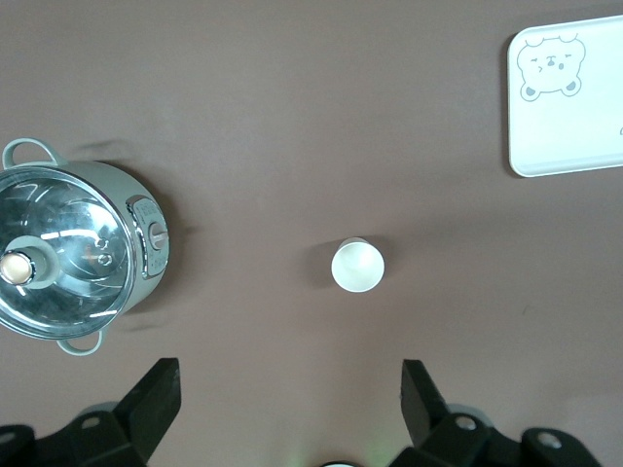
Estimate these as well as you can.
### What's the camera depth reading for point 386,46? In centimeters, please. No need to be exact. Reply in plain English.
From where the picture was taken, point 386,46 is about 57 cm away.

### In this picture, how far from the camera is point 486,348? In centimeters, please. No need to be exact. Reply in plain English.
The camera sees point 486,348 at a depth of 67 cm.

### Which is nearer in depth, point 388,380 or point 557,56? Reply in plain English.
Out of point 388,380 and point 557,56, closest to the camera is point 557,56.

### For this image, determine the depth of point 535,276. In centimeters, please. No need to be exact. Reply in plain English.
From where the picture was taken, point 535,276 is about 64 cm away.

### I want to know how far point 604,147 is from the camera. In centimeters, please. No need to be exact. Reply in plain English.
Seen from the camera, point 604,147 lies at a depth of 60 cm.

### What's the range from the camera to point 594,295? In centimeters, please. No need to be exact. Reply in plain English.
The distance from the camera to point 594,295 is 65 cm.

